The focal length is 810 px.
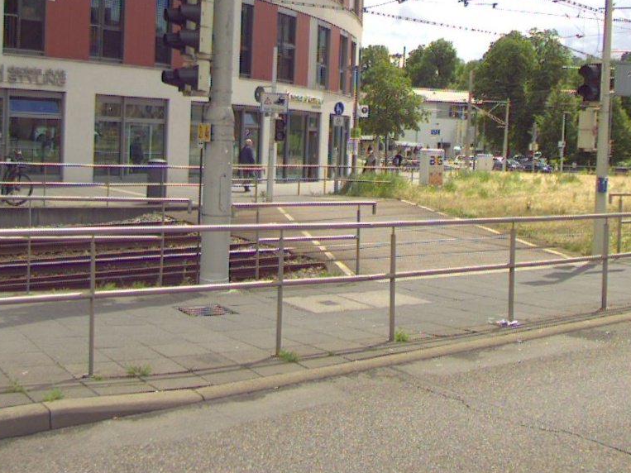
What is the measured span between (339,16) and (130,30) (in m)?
15.3

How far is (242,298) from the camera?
28.2 feet

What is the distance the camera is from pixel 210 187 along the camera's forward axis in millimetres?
8952

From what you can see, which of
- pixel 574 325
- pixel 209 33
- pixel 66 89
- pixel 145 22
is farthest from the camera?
pixel 145 22

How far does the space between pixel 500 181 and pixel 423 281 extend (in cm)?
2070

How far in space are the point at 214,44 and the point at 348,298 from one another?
118 inches

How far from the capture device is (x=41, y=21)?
23126 mm

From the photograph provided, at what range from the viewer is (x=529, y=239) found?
1422cm

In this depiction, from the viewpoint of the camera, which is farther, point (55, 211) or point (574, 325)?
point (55, 211)

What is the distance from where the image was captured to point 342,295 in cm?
880

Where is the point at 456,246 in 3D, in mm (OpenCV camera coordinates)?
(2128, 132, 12981)

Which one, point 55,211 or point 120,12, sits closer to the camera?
point 55,211

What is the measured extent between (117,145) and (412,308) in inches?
771

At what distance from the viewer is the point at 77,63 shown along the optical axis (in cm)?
2418

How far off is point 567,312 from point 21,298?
5211mm

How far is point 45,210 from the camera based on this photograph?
1698 cm

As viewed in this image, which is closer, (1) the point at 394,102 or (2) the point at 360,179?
(2) the point at 360,179

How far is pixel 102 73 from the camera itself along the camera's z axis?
2489 centimetres

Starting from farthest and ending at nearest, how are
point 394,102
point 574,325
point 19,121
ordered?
point 19,121 > point 394,102 > point 574,325

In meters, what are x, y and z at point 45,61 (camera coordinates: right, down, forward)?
(-8.14, -5.03, 23.42)

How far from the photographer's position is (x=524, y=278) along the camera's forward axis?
402 inches

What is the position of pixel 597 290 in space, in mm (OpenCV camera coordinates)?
(2840, 510, 8816)

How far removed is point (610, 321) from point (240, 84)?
23.9 meters
